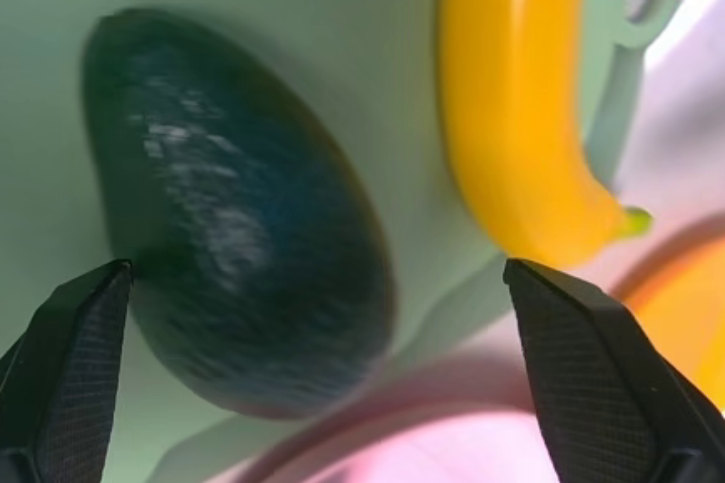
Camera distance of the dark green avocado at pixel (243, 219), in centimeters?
Its depth is about 12.9 cm.
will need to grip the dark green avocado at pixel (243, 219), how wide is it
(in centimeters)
Probably around 5.7 cm.
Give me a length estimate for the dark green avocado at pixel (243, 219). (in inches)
I'd say 3.6 in.
